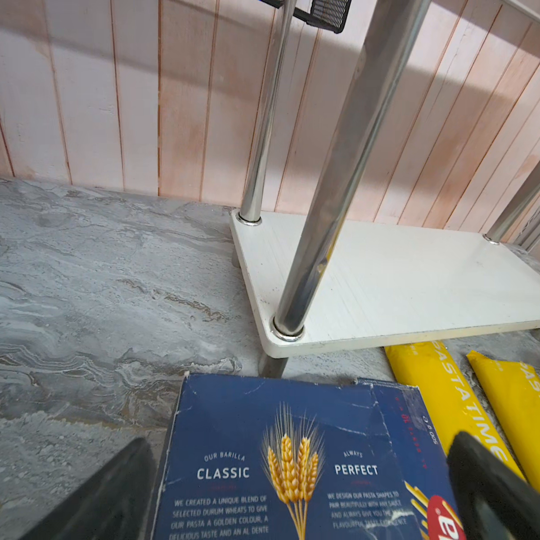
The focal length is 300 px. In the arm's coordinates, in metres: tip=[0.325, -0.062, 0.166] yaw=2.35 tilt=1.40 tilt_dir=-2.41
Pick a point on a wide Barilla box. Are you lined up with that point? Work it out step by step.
Wide Barilla box: pixel (286, 460)
Where the gripper would land if lowered vertically: (256, 533)
Gap right in the image ≈ 0.013 m
Gap up in the image ≈ 0.033 m
Image right, in the arm's axes = (cos(yaw), sin(yaw)) = (cos(2.35), sin(2.35)) = (-0.703, 0.711)
Image up, in the arm's axes = (-sin(yaw), cos(yaw)) = (-0.711, -0.703)
Move = gap right · image right + gap up · image up = 0.013 · (-0.703, 0.711) + 0.033 · (-0.711, -0.703) = (-0.033, -0.014) m
Target = tip + move = (0.325, -0.062) + (-0.033, -0.014) = (0.292, -0.076) m
Length of the move = √((-0.033)² + (-0.014)²) = 0.036 m
Lined up (within 0.02 m)? 0.036 ≥ 0.02, so no
